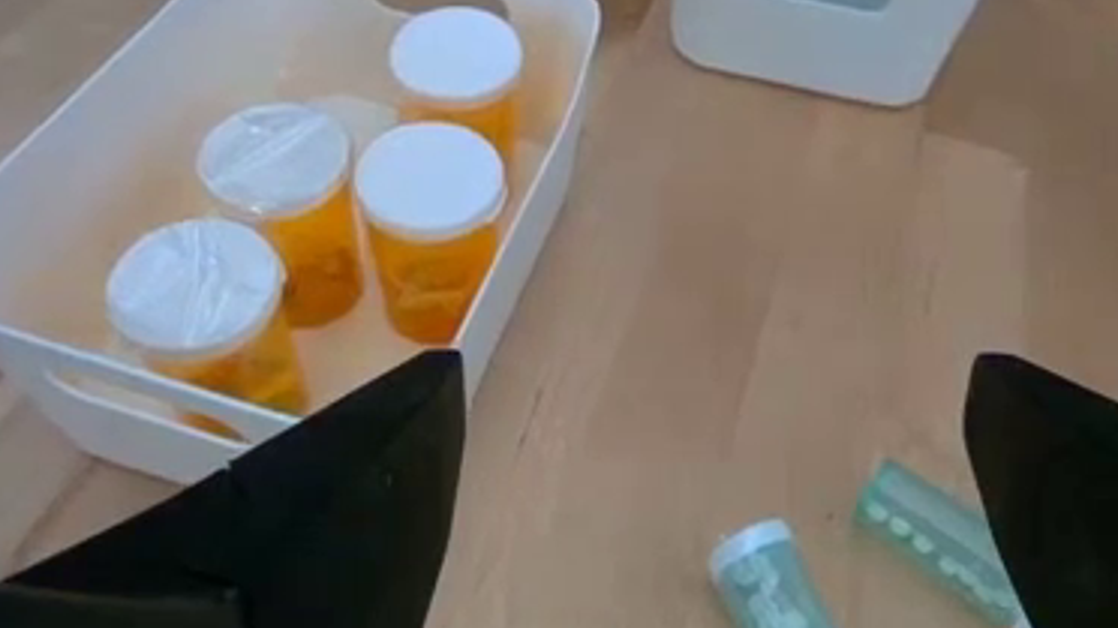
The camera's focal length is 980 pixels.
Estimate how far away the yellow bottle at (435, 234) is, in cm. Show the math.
True size ≈ 3.9 cm
Edges: (371, 234), (497, 234)
Size in pixels = 497 − 371 = 126 px
Depth = focal length × true size / size in pixels = 980 × 3.9 / 126 = 30.3 cm
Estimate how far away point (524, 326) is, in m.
0.36
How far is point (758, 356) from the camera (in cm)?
35.8
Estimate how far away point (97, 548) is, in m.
0.07
